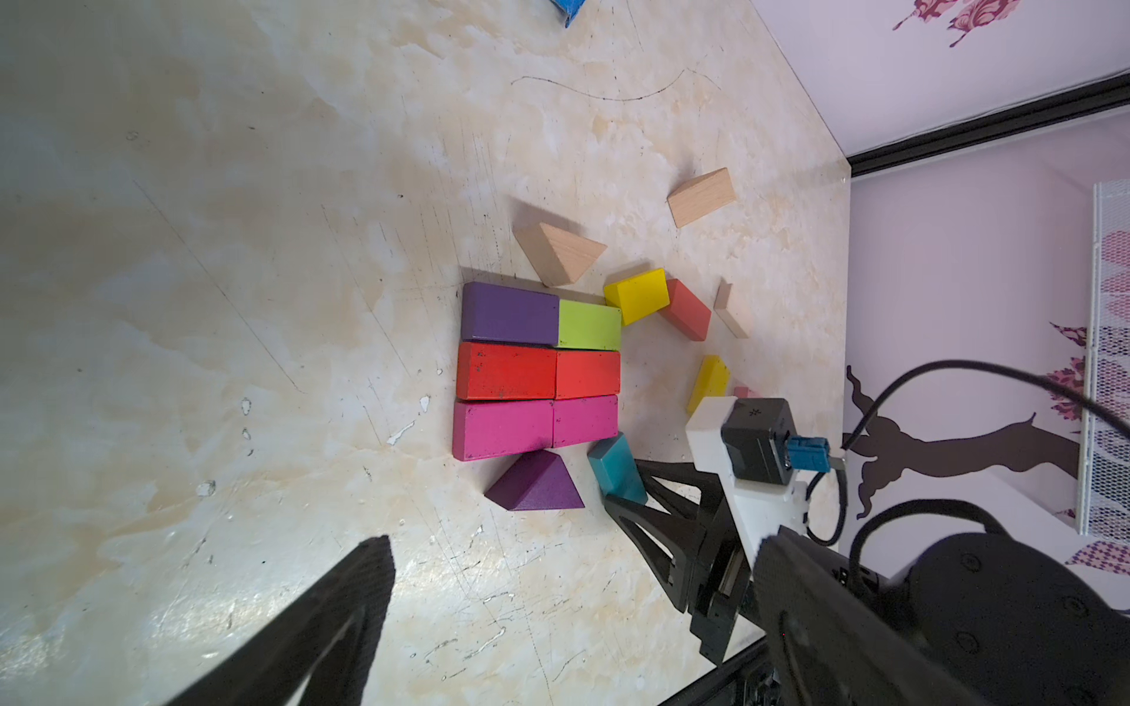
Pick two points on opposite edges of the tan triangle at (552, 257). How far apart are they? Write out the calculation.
Actual size ≈ 3.6 cm
Endpoints: (543, 283), (563, 229)
Apparent size = √((563 - 543)² + (283 - 229)²) = 58 px
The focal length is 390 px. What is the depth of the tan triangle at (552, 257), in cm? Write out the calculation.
Depth = focal length × actual size / apparent size = 390 × 3.6 / 58 = 24.2 cm
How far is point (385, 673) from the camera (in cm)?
19.8
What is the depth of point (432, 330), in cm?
21.5
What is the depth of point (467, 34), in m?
0.231
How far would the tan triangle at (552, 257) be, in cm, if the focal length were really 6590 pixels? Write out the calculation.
Depth = focal length × actual size / apparent size = 6590 × 3.6 / 58 = 409.0 cm
